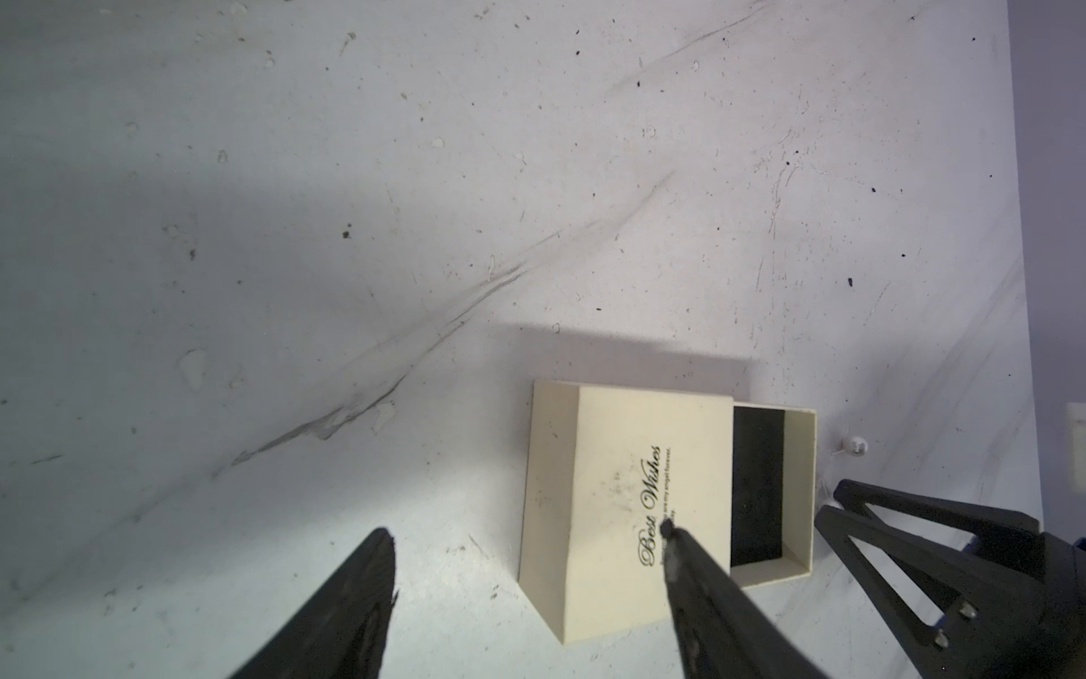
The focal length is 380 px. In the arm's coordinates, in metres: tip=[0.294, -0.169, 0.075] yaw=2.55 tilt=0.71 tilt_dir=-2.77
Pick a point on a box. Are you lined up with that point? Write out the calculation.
Box: at (635, 456)
Spot straight below the gripper: (468, 487)
Offset right in the image ~ 0.053 m
Offset up in the image ~ 0.012 m
Image right, in the arm's axes = (cos(yaw), sin(yaw)) = (cos(2.55), sin(2.55)) = (-0.830, 0.558)
Image up, in the arm's axes = (-sin(yaw), cos(yaw)) = (-0.558, -0.830)
Move = offset right * image right + offset up * image up = 0.053 * (-0.830, 0.558) + 0.012 * (-0.558, -0.830) = (-0.051, 0.020) m
Target = tip + move = (0.294, -0.169) + (-0.051, 0.020) = (0.243, -0.149) m
Distance to move = sqrt((-0.051)**2 + 0.020**2) = 0.055 m
Lined up (within 0.02 m)? 0.055 >= 0.02, so no
